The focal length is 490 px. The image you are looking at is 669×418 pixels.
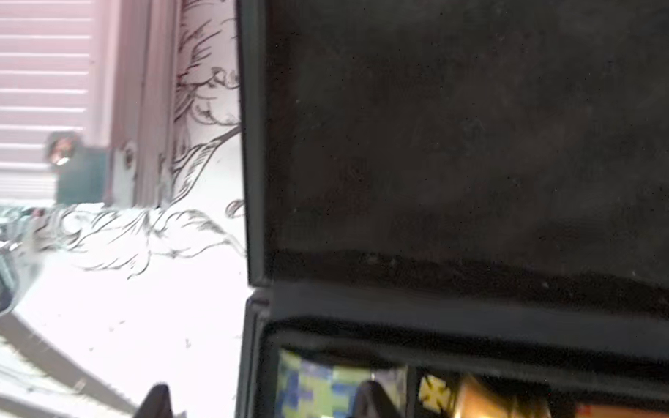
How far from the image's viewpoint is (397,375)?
0.159 meters

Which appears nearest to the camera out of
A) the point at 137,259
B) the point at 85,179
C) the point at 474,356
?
the point at 85,179

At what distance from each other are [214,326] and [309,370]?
5.4cm

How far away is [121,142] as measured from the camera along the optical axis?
0.436 ft

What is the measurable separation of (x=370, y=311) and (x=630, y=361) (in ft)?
0.256

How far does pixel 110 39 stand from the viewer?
0.417 ft

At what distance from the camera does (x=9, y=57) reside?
0.410ft

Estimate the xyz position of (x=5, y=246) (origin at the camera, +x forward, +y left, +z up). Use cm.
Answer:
(16.1, 11.5, -1.2)

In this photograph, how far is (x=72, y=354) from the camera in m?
0.186

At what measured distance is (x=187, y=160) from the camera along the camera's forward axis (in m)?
0.190

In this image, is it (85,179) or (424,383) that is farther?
(424,383)

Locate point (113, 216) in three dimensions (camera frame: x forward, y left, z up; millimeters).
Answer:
(187, 88, -3)

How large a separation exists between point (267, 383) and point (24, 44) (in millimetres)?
119

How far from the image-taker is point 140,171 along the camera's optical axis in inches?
5.88

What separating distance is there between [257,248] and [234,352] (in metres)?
0.063

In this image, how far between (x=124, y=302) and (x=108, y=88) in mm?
90

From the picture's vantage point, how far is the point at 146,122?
151 mm

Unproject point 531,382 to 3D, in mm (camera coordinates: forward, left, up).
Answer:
(172, -59, -48)

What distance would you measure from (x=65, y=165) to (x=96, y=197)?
0.041ft

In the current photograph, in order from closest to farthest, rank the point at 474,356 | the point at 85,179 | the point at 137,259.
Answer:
the point at 85,179, the point at 474,356, the point at 137,259

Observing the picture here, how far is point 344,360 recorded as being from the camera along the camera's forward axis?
155mm
